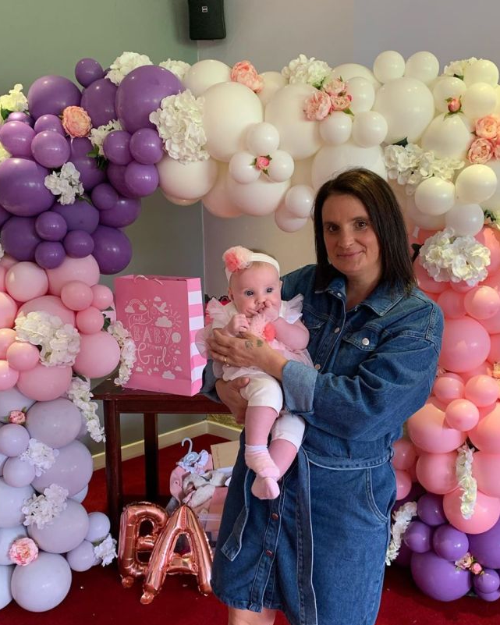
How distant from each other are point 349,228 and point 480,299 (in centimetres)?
90

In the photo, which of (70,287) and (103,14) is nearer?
(70,287)

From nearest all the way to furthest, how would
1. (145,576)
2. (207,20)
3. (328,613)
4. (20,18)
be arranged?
(328,613), (145,576), (20,18), (207,20)

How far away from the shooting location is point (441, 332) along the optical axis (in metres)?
1.25

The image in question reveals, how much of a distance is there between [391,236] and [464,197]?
73 centimetres

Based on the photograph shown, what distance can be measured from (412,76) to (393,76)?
7cm

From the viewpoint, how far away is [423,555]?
2.21 metres

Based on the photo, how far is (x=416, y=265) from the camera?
6.83 feet

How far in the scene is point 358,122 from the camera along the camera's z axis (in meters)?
1.84

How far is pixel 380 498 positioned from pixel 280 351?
394 millimetres

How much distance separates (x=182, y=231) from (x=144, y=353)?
4.99ft

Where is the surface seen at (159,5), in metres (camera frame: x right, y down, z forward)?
(-0.54, -1.82, 3.61)

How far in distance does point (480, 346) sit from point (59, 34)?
2.62 m

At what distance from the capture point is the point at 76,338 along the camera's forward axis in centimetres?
210

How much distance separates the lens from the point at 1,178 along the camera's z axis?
2.00 meters

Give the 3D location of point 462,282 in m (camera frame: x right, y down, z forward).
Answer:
(0.71, -0.10, 1.97)

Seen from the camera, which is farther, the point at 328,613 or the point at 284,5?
the point at 284,5

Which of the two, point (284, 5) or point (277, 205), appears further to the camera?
point (284, 5)

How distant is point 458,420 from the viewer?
2.01 meters

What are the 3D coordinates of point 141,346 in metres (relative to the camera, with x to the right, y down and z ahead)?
(-0.46, 0.14, 2.54)

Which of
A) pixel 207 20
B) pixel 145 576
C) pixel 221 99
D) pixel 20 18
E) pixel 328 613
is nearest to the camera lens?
pixel 328 613

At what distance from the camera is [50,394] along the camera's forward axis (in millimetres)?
2119

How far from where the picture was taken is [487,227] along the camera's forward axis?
6.52 feet
